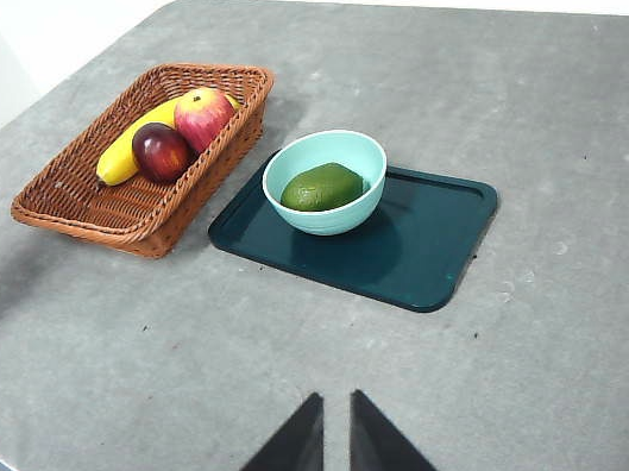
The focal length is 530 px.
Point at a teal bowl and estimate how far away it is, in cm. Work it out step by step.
Location: (354, 154)
Opposite edges: (262, 182), (384, 182)
Apparent size = 384 - 262 = 122 px
True size ≈ 11.6 cm
Depth = focal length * true size / apparent size = 530 * 11.6 / 122 = 50.4 cm
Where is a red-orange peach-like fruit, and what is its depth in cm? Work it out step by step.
Location: (202, 114)
Opposite edges: (183, 136), (220, 91)
Apparent size = sqrt((220 - 183)^2 + (136 - 91)^2) = 58 px
True size ≈ 6.4 cm
Depth = focal length * true size / apparent size = 530 * 6.4 / 58 = 58.5 cm
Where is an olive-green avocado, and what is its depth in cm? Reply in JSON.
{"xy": [322, 187], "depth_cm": 50.5}
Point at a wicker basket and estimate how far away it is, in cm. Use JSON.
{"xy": [76, 200], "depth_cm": 61.6}
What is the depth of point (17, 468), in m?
0.437
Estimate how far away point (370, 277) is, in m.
0.487
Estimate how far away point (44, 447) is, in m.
0.445
